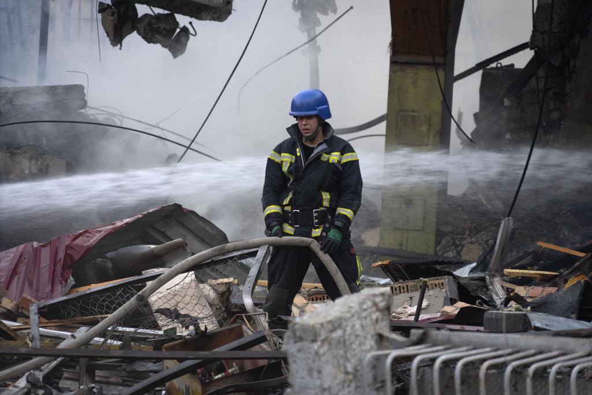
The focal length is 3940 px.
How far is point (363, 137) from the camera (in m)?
30.962
